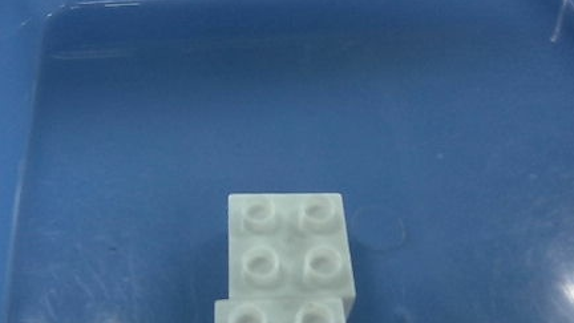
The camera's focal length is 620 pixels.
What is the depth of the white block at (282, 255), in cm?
16.2
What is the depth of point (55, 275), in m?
0.18
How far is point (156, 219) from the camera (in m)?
0.19
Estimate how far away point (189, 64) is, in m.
0.23
